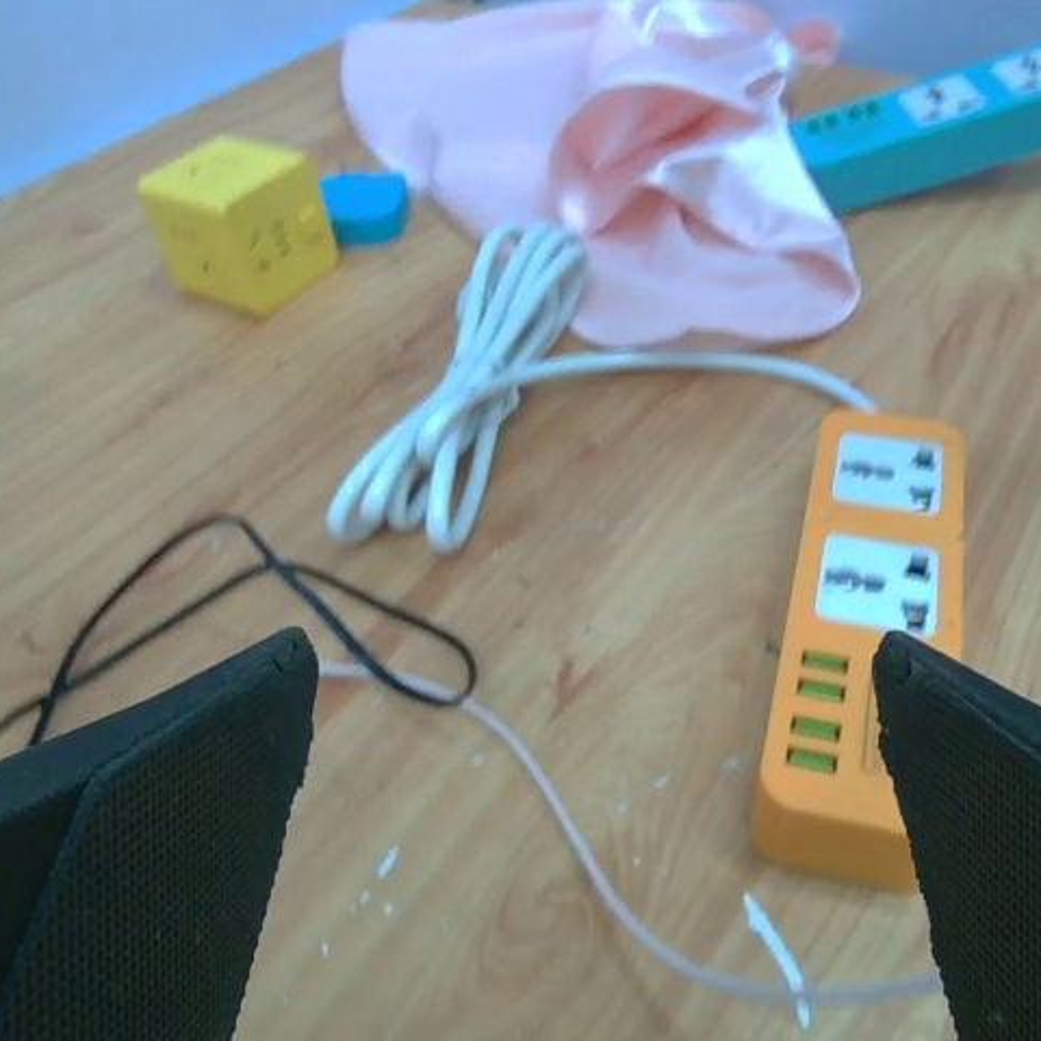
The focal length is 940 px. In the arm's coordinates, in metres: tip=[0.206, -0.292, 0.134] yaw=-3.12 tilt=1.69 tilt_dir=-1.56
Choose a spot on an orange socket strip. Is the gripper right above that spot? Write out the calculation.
Orange socket strip: at (875, 584)
Where the gripper would land: (630, 964)
Offset right in the picture ≈ 0.074 m
Offset up in the picture ≈ 0.095 m
Picture right, in the arm's axes = (cos(yaw), sin(yaw)) = (cos(-3.12), sin(-3.12)) = (-1.000, -0.022)
Picture up, in the arm's axes = (-sin(yaw), cos(yaw)) = (0.022, -1.000)
Move = offset right · picture right + offset up · picture up = 0.074 · (-1.000, -0.022) + 0.095 · (0.022, -1.000) = (-0.072, -0.097) m
Target = tip + move = (0.206, -0.292) + (-0.072, -0.097) = (0.134, -0.389) m
Distance to move = √((-0.072)² + (-0.097)²) = 0.121 m
Lined up (within 0.02 m)? 0.121 ≥ 0.02, so no
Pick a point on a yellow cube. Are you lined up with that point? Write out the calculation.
Yellow cube: at (230, 200)
Where the gripper would land: (630, 964)
Offset right in the picture ≈ -0.171 m
Offset up in the picture ≈ 0.304 m
Picture right, in the arm's axes = (cos(yaw), sin(yaw)) = (cos(-3.12), sin(-3.12)) = (-1.000, -0.022)
Picture up, in the arm's axes = (-sin(yaw), cos(yaw)) = (0.022, -1.000)
Move = offset right · picture right + offset up · picture up = -0.171 · (-1.000, -0.022) + 0.304 · (0.022, -1.000) = (0.178, -0.300) m
Target = tip + move = (0.206, -0.292) + (0.178, -0.300) = (0.384, -0.592) m
Distance to move = √(0.178² + (-0.300)²) = 0.349 m
Lined up (within 0.02 m)? 0.349 ≥ 0.02, so no
